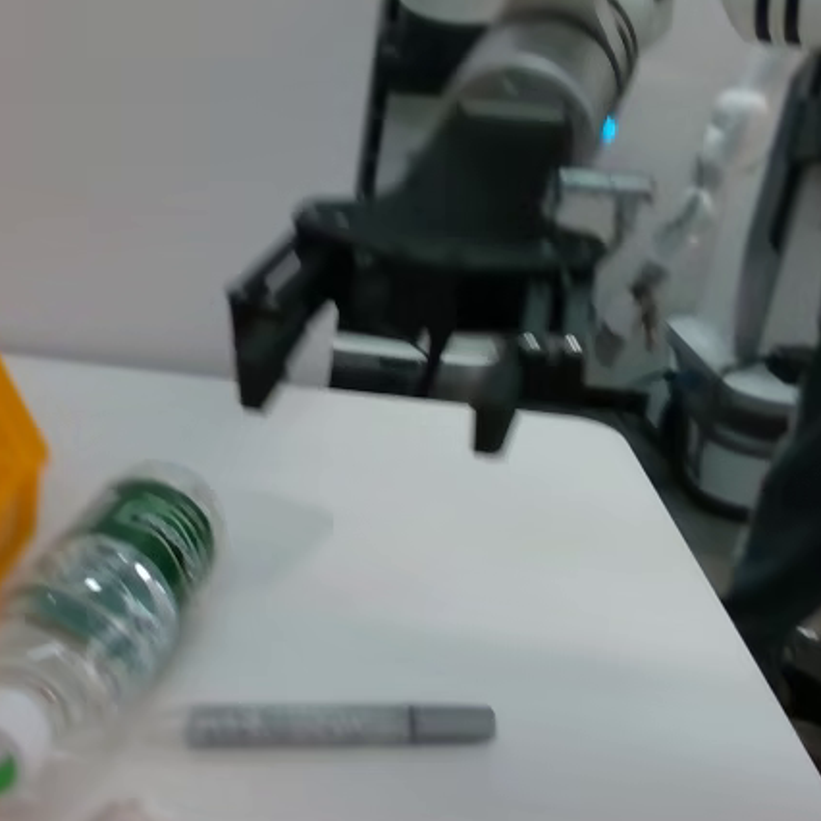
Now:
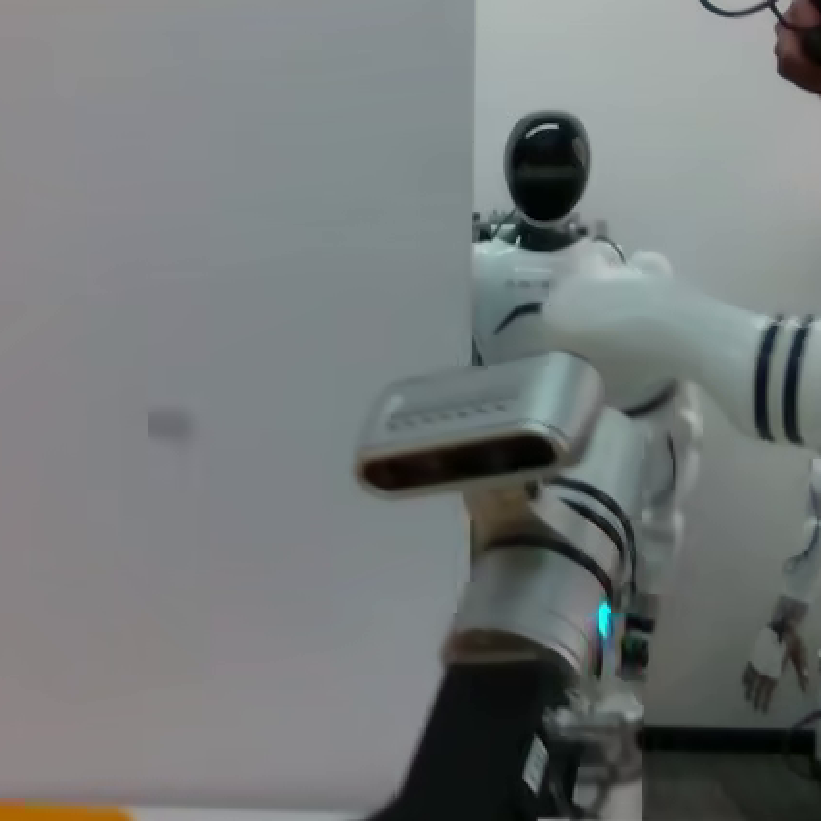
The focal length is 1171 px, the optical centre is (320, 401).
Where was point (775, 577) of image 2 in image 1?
[644, 243]
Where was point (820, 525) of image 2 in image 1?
[698, 194]
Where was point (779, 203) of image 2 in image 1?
out of view
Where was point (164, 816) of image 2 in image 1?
[21, 359]
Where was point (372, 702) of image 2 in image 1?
[244, 270]
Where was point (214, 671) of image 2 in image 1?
[82, 221]
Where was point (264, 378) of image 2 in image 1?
out of view
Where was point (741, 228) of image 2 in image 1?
out of view
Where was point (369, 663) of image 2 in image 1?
[245, 231]
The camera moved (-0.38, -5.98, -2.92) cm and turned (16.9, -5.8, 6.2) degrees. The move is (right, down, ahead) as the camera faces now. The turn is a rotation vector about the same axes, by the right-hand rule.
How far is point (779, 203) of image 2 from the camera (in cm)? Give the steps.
In image 1: out of view, so can't triangulate
Depth by eye ≈ 270.5 cm
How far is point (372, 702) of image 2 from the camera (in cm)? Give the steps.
In image 1: (244, 270)
Lens distortion: small
With the camera's turn undone = (244, 270) rotated by (-16.9, 5.8, -6.2) degrees = (368, 621)
Disparity in y = 621 − 702 = -81 px
Pixels from centre = 621 − 401 = 220 px
Depth = (focal length × move down − pixels from centre × move ahead) ÷ disparity = (1171 × (-5.98) − 220 × (-2.92)) ÷ (-81) = (-7002.58 − (-642.4)) ÷ (-81) = -6360.18 ÷ (-81) = 78.5 cm
